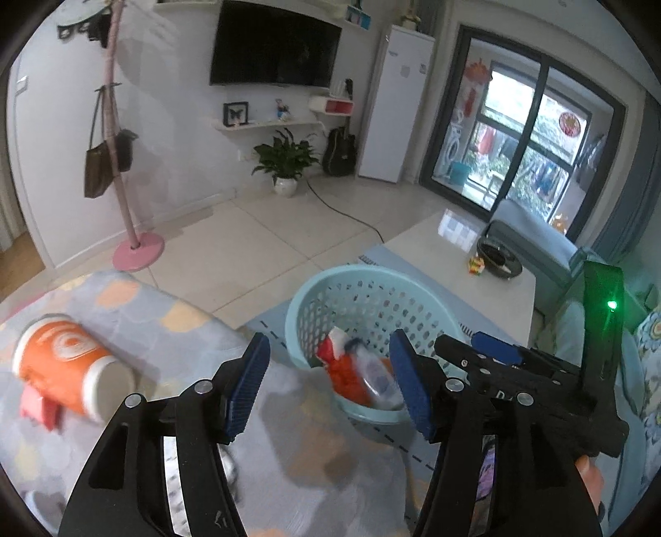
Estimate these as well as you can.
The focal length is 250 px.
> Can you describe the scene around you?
I'm in a bright living room with white walls, a wall-mounted TV, a potted plant and a glass sliding door. Close to me are a light blue basket with a few items in it and an orange and white cup lying on its side on a patterned cover. A sofa is over on the right.
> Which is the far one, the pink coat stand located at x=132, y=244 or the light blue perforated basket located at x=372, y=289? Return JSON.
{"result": "pink coat stand"}
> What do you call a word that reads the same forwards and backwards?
A word that reads the same in both directions is called a palindrome.
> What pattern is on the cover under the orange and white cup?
Pale, rounded shapes, some orange and yellow, on grey
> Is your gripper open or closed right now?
My gripper is open, with a wide gap between its jaws.
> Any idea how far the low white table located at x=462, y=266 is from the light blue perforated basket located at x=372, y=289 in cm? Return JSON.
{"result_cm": 68.8}
